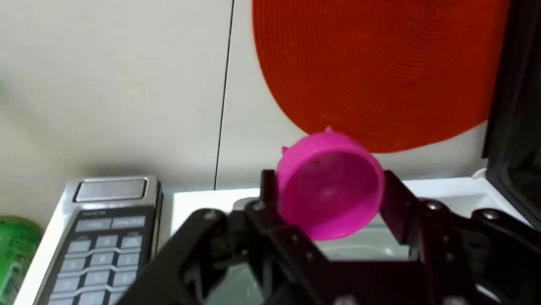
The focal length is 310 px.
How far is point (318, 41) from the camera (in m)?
0.294
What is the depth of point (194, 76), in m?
0.301
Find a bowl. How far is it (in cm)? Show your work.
Position in the image: (332, 211)
Edges: (304, 137), (351, 233)
Apparent size = √((351 - 304)² + (233 - 137)²) = 107 px
Actual size ≈ 5.8 cm
Distance from the camera = focal length · actual size / apparent size = 310 · 5.8 / 107 = 16.8 cm
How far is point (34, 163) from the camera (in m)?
0.333
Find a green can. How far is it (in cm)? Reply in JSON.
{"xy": [16, 259], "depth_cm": 35.2}
